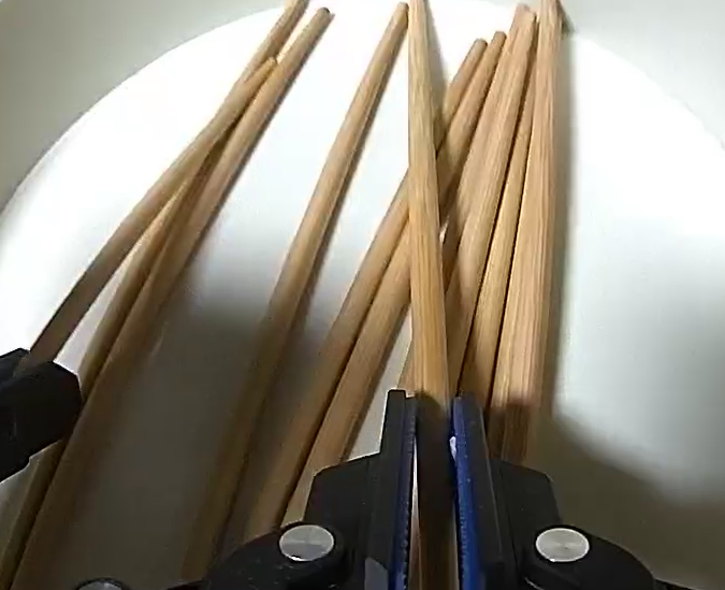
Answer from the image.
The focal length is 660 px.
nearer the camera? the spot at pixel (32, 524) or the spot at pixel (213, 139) the spot at pixel (32, 524)
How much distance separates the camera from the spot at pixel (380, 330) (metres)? 0.16 m
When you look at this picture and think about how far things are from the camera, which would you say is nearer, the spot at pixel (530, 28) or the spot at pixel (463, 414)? the spot at pixel (463, 414)
